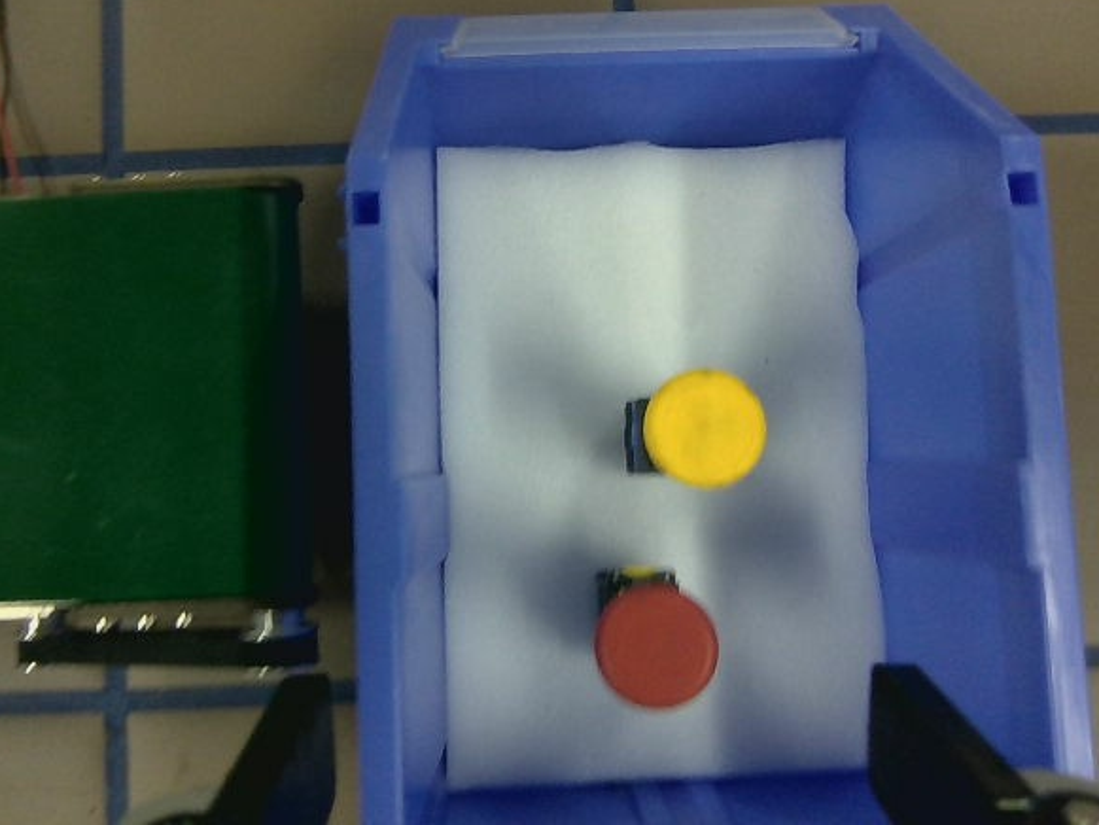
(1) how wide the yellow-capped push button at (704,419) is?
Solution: 3.8 cm
